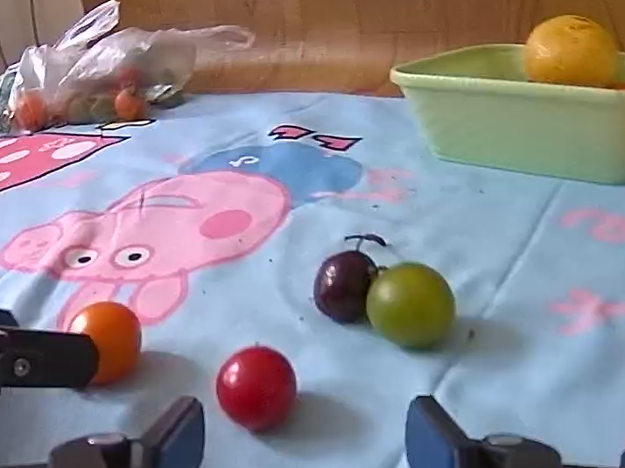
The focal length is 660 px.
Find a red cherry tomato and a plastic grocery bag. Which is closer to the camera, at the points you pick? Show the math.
Red cherry tomato: at (255, 387), depth ≈ 19.4 cm
Plastic grocery bag: at (100, 64), depth ≈ 60.3 cm
Compare the depths: 19.4 < 60.3
Closer: red cherry tomato
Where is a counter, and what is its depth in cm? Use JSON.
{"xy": [537, 256], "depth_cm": 26.7}
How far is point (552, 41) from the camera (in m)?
0.41
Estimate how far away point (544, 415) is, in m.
0.18
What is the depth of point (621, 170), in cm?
32.1
